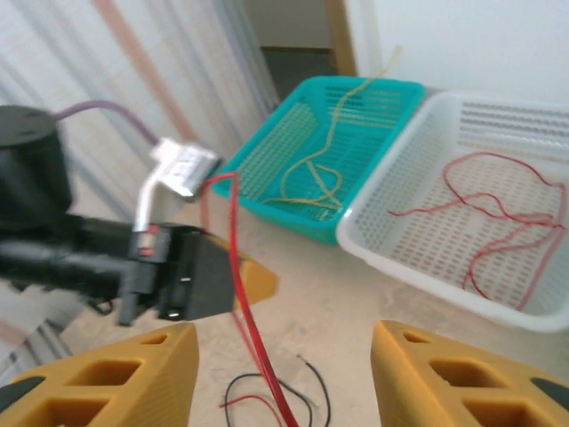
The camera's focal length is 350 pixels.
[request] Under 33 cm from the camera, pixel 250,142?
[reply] no
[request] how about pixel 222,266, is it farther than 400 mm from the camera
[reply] no
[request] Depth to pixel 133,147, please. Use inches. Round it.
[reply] 29 in
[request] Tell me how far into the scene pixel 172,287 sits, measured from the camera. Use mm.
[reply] 242 mm
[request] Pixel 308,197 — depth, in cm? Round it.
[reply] 66 cm
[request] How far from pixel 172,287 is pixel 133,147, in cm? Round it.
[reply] 57 cm
